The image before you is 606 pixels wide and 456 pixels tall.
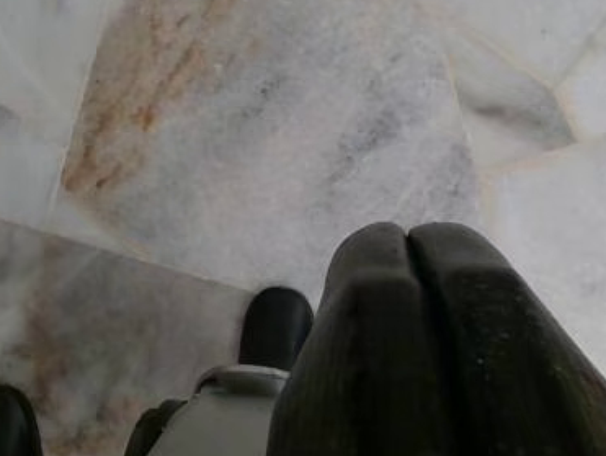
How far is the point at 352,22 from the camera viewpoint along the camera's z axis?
2.171 feet

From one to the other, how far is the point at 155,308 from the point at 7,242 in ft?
0.550

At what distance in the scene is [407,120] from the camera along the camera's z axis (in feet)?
2.150

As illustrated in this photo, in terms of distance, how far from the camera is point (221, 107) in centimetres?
66.5

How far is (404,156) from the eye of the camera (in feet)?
2.146

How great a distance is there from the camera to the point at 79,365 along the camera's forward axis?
661mm

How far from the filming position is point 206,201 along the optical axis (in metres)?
0.662

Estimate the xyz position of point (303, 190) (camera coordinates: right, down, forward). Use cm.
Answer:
(0.0, -3.7, 65.7)

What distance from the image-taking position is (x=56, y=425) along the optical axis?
659 mm

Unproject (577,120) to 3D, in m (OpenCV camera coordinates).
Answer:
(0.273, -0.107, 0.652)

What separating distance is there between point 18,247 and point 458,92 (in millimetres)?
469

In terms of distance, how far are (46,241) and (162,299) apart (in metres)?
0.134

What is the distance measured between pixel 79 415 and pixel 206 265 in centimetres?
19.4

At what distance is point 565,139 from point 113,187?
45.5 centimetres

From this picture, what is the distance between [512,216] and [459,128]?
0.332 ft

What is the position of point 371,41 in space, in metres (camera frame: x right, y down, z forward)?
(0.069, -0.187, 0.660)

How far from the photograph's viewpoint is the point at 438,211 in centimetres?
65.1

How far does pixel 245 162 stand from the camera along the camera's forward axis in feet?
2.169
